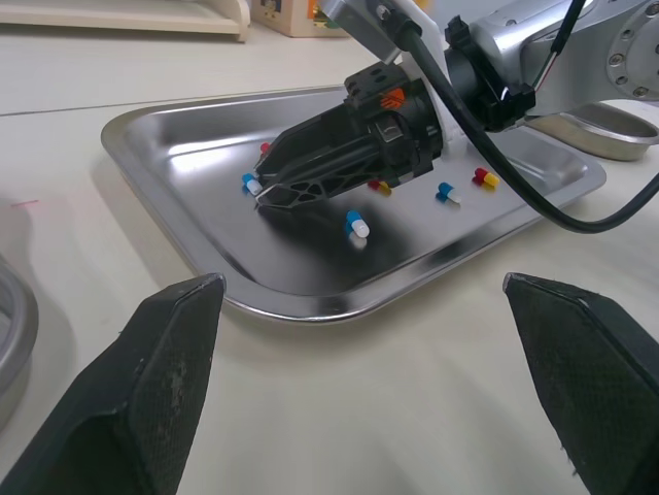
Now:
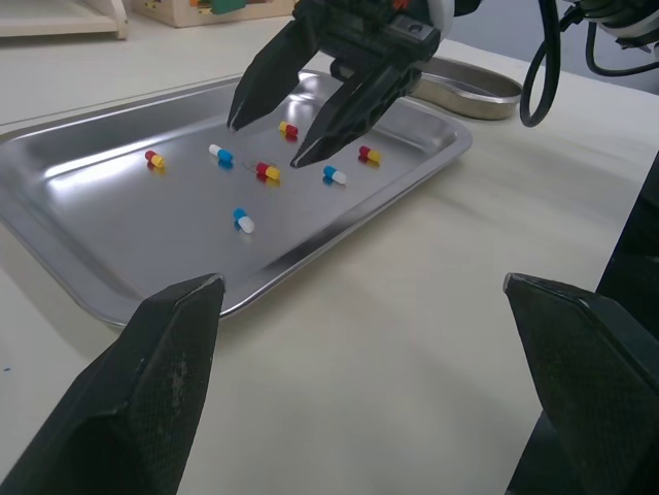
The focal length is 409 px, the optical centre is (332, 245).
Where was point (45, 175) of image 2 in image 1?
[169, 153]
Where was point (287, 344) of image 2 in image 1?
[405, 363]
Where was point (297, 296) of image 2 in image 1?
[414, 312]
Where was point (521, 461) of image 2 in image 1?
out of view
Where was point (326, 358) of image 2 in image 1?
[449, 387]
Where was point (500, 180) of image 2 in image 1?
[634, 225]
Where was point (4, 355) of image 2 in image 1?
[123, 317]
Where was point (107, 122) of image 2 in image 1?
[230, 110]
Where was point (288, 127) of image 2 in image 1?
hidden
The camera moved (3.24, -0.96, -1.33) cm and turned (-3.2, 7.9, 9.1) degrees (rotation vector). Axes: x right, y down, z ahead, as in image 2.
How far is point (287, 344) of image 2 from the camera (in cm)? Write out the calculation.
Same point in image 1: (405, 363)
Lens distortion: small
Corrected for the turn = (405, 363) rotated by (3.2, -7.9, -9.1) degrees = (363, 329)
Shift in x = 363 - 287 = 76 px
Pixels from centre = 363 - 332 = 31 px
Depth = (focal length * move right - pixels from centre * move ahead) / shift = (409 * 3.24 - 31 * (-1.33)) / 76 = (1325.16 - (-41.23)) / 76 = 1366.39 / 76 = 18.0 cm
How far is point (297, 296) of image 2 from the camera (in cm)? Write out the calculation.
Same point in image 1: (414, 312)
Lens distortion: small
Corrected for the turn = (414, 312) rotated by (3.2, -7.9, -9.1) degrees = (364, 279)
Shift in x = 364 - 297 = 67 px
Pixels from centre = 364 - 332 = 32 px
Depth = (focal length * move right - pixels from centre * move ahead) / shift = (409 * 3.24 - 32 * (-1.33)) / 67 = (1325.16 - (-42.56)) / 67 = 1367.72 / 67 = 20.4 cm
